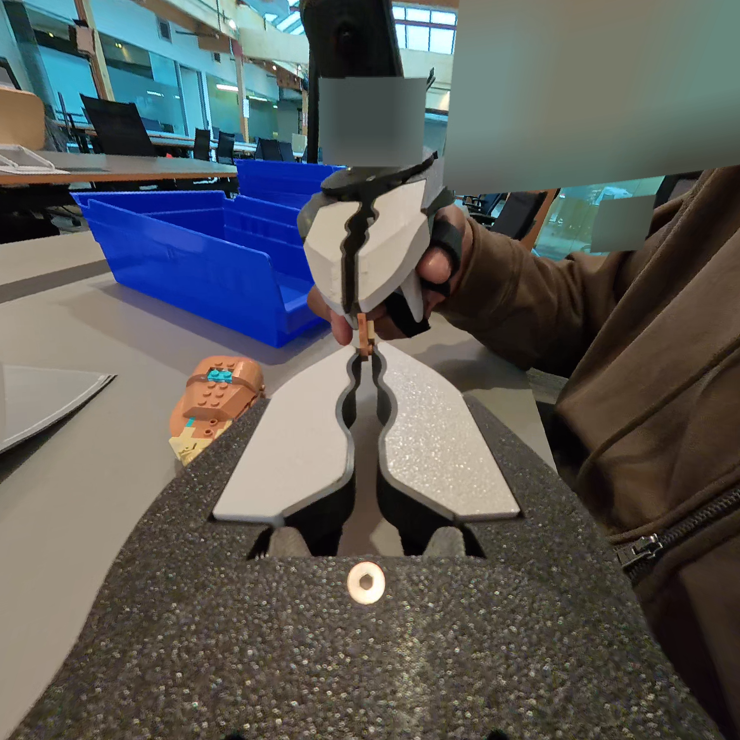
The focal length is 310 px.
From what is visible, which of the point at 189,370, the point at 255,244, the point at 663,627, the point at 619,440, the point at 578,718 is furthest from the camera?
the point at 255,244

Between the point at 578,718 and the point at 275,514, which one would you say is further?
the point at 275,514

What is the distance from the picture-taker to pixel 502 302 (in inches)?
11.50

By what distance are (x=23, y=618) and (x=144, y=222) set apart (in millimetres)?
324

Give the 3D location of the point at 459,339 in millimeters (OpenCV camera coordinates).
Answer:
(118, -41, 415)

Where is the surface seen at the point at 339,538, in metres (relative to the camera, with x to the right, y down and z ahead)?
(-0.018, 0.097, 0.180)

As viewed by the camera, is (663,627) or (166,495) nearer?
(166,495)

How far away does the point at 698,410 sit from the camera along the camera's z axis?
0.162 meters

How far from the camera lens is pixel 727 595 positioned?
130 mm

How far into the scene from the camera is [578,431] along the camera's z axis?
25.1cm

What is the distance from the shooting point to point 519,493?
68mm

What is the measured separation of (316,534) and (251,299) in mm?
279

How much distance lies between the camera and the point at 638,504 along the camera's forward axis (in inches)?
7.19

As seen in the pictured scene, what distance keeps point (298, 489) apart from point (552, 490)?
0.182 ft

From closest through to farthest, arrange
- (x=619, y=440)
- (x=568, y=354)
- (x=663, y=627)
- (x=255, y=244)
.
(x=663, y=627) < (x=619, y=440) < (x=568, y=354) < (x=255, y=244)

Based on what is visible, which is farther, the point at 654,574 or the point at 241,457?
the point at 654,574

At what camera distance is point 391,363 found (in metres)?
0.111

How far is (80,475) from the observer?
19.0 centimetres

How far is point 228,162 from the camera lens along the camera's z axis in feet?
16.219

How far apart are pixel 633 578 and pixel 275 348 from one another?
1.068 ft

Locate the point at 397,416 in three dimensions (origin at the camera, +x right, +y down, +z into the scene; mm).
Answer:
(8, 13, 88)

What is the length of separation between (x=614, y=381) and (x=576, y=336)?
0.319 feet

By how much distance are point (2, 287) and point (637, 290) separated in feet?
2.120
